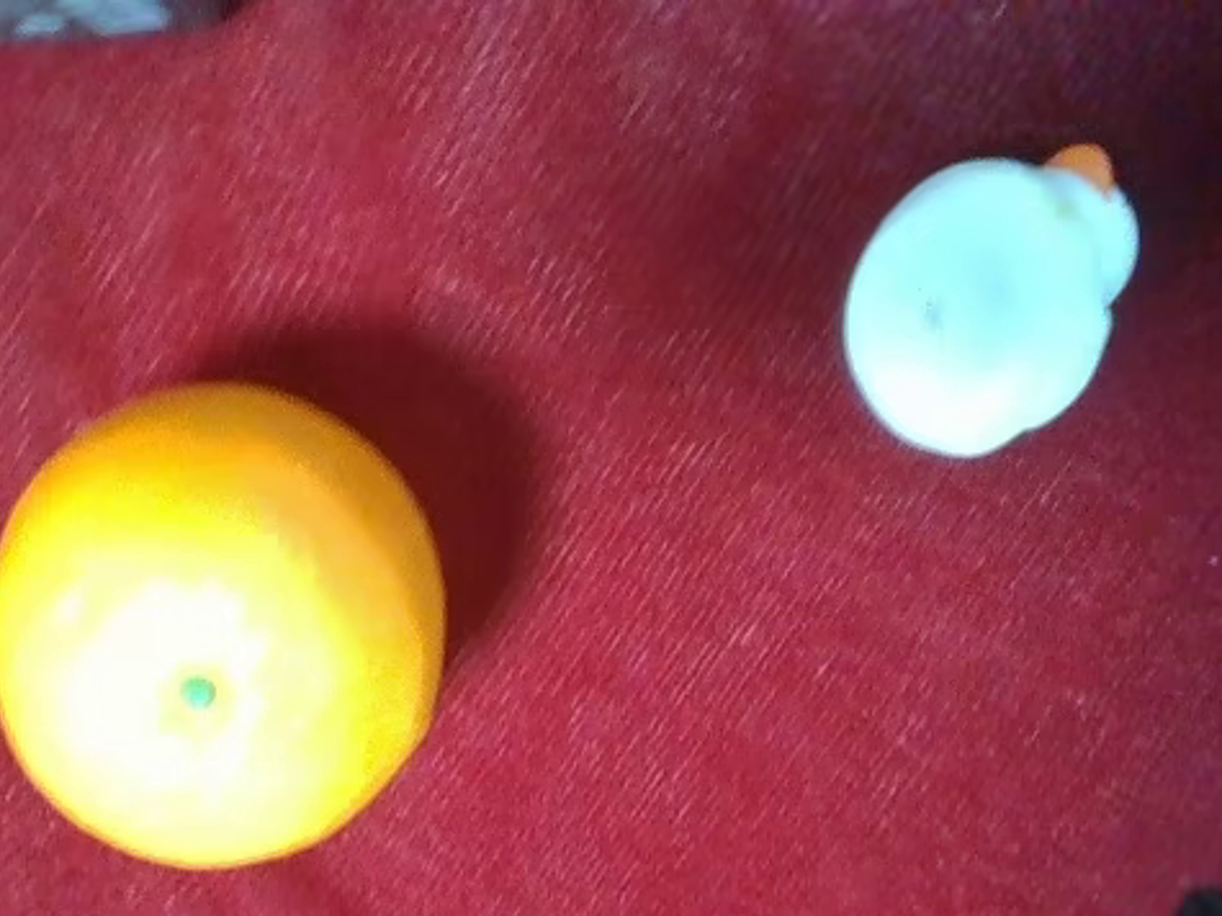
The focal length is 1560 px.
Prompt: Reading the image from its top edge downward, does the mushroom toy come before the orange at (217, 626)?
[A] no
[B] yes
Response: [B]

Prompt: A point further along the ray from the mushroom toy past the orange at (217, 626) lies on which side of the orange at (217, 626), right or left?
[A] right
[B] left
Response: [B]

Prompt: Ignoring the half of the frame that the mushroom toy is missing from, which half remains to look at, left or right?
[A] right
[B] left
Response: [A]

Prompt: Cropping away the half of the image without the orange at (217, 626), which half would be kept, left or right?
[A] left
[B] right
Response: [A]

